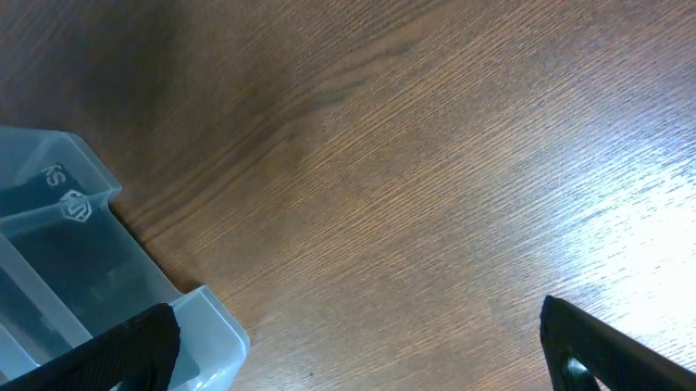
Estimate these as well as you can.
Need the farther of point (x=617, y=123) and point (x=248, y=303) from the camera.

point (x=248, y=303)

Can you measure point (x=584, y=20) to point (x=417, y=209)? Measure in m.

0.149 m

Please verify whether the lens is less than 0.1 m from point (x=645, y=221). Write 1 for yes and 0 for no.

0

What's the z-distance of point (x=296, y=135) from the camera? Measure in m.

0.251 m

